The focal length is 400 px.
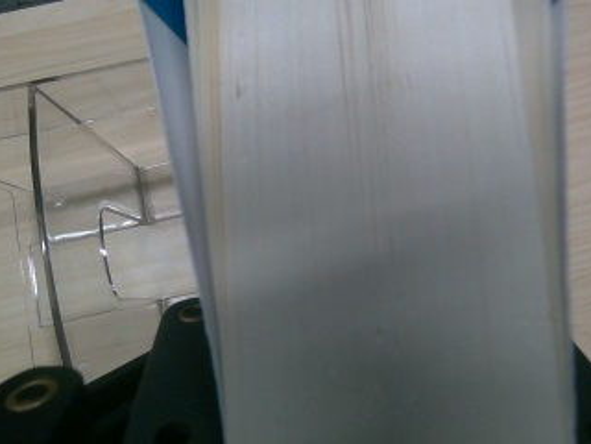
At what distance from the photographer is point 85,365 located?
272 mm

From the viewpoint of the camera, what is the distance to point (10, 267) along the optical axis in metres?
0.28

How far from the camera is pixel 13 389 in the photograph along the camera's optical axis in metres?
0.07

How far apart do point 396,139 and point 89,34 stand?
337mm

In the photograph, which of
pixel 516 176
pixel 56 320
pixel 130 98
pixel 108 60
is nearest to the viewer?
pixel 516 176

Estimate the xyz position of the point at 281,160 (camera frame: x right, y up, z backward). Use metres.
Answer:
(-0.002, 0.009, -0.060)

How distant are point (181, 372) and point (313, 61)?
5.6 cm

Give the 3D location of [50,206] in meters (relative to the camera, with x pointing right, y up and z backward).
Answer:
(-0.177, 0.011, -0.289)

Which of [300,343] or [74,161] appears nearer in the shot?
[300,343]

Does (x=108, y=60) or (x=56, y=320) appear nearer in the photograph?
(x=56, y=320)

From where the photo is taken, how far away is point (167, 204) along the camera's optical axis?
291mm

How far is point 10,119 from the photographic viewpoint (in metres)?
0.19

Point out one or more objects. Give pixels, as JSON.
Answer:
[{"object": "clear holder", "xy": [78, 250]}]

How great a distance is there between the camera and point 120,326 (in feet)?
0.91

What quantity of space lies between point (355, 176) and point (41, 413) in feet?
0.20

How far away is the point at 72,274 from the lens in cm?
28.2

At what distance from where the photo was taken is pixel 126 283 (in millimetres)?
282
